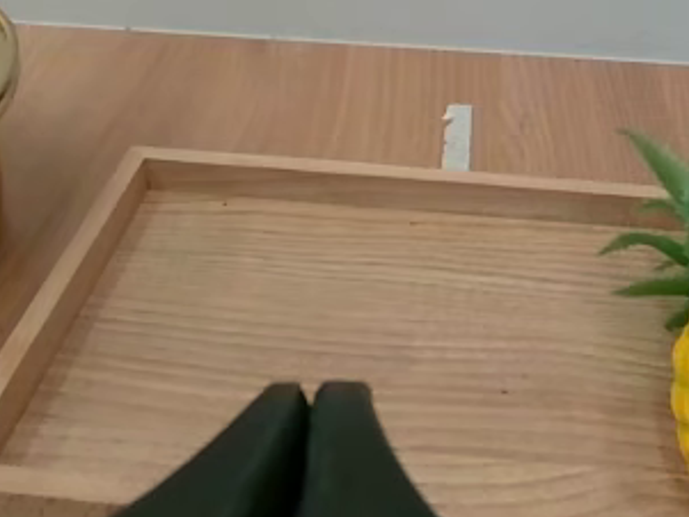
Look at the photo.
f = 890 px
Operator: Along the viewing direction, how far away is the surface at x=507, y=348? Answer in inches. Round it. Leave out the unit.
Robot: 11
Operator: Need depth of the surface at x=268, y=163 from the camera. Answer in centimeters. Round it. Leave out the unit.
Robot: 35
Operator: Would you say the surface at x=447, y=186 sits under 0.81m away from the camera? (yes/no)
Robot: yes
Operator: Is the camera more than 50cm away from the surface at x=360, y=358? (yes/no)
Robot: no
